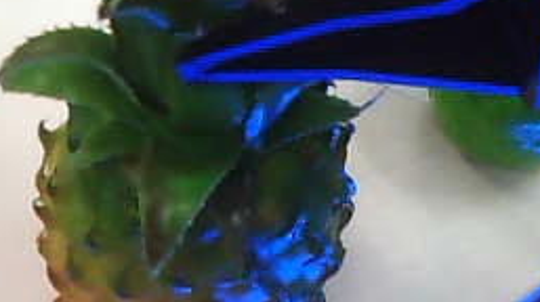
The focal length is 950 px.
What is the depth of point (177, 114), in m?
0.22
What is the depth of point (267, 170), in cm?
25.0
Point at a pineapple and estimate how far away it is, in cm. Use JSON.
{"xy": [194, 202], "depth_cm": 22.2}
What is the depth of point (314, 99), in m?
0.25
